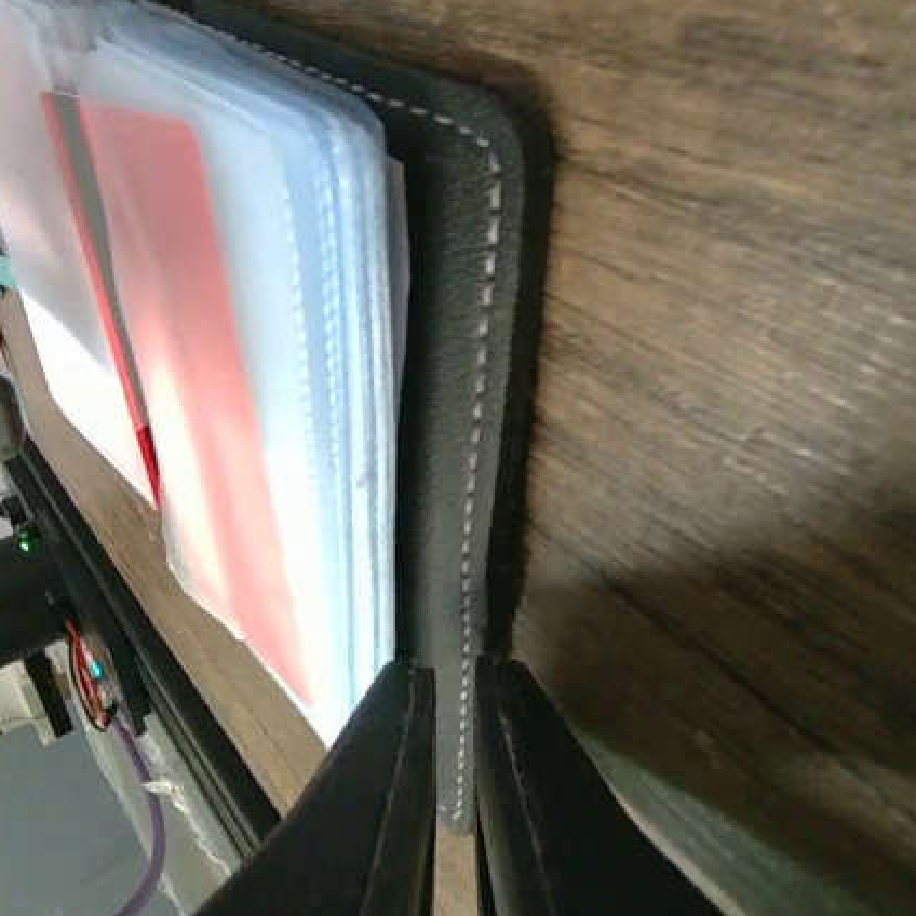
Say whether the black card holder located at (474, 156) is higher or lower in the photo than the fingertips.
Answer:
higher
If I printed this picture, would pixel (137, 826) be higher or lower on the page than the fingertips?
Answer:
lower
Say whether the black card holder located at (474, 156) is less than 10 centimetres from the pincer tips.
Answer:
yes
